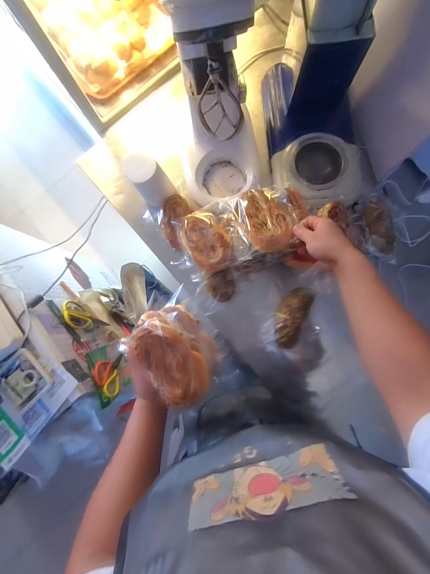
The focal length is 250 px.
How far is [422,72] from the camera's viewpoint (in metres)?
0.506

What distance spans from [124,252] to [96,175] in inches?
50.27

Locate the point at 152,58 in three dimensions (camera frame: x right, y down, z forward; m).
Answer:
(-0.205, -0.749, 0.823)

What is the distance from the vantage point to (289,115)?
0.646m

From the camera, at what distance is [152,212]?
665 millimetres

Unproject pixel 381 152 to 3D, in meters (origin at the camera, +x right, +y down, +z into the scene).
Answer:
(0.422, -0.341, 0.634)

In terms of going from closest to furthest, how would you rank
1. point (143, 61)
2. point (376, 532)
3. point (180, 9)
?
point (376, 532) → point (180, 9) → point (143, 61)

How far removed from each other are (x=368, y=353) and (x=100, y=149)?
812mm

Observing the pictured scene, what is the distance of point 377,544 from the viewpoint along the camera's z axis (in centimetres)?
19.2

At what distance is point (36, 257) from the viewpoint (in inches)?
30.96

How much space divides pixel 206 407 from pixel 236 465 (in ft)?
0.677

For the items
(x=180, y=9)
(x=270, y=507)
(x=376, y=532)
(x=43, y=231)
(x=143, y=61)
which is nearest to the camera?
(x=376, y=532)

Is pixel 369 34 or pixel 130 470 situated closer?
pixel 130 470

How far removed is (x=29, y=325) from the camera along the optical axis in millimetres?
607

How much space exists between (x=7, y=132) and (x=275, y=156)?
1.878 m

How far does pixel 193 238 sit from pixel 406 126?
0.542m

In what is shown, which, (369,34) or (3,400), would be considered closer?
(369,34)

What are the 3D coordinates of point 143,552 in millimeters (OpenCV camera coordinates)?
(-67, 250, 236)

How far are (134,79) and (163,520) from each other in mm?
1096

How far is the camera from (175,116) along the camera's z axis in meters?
0.780

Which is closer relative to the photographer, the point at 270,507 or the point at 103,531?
the point at 270,507

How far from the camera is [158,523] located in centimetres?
26.1

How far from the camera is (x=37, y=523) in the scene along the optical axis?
1.396 meters
